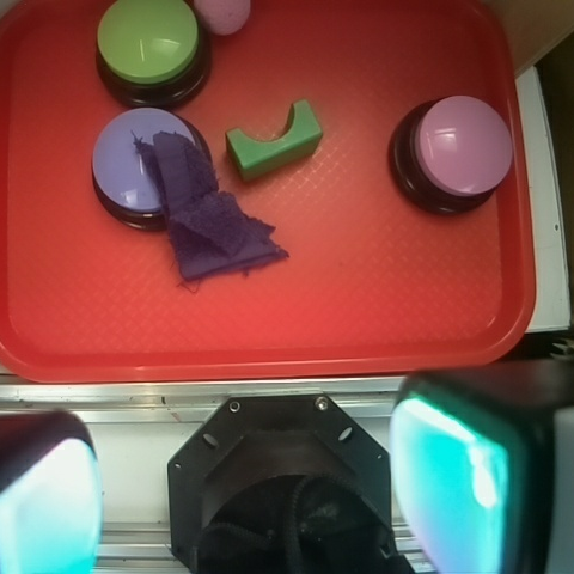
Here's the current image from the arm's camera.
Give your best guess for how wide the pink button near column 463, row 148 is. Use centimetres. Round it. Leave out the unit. 7
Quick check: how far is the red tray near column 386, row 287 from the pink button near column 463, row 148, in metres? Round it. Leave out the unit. 0.11
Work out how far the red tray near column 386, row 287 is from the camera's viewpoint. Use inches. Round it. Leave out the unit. 11
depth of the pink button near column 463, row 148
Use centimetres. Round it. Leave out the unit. 26
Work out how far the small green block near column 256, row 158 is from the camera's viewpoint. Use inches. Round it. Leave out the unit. 11
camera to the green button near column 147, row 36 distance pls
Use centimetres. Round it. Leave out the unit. 27
